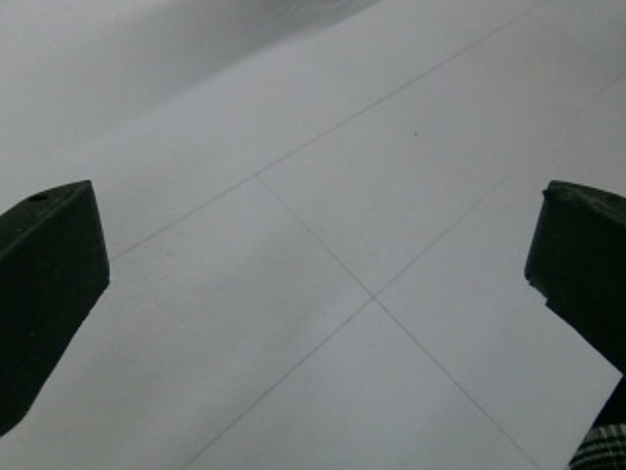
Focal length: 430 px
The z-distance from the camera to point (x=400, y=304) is 21.4 cm.
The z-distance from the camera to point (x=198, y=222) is 21.5 cm.
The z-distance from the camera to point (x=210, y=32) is 29.0 cm.
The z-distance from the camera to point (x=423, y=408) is 19.1 cm.
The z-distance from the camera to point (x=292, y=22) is 31.2 cm.
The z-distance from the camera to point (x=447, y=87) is 30.6 cm.
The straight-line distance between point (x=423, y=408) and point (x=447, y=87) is 22.0 cm.
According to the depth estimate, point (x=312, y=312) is 20.3 cm from the camera.
